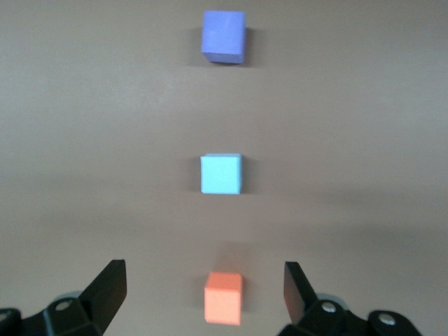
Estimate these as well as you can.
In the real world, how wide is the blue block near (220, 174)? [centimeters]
6.6 centimetres.
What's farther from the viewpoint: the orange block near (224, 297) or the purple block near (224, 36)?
The orange block.
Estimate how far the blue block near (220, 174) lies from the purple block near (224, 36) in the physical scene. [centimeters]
21.0 centimetres.
